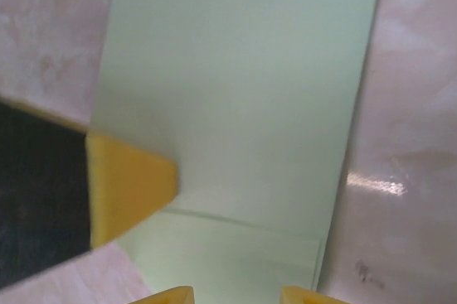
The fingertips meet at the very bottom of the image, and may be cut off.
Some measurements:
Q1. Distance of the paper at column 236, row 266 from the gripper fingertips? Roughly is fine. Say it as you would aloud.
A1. two inches

